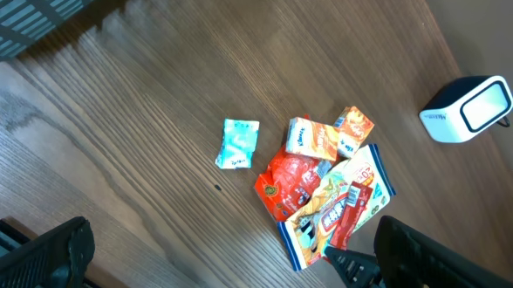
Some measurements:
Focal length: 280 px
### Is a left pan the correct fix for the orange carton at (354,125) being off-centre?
no

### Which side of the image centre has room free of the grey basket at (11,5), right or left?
right

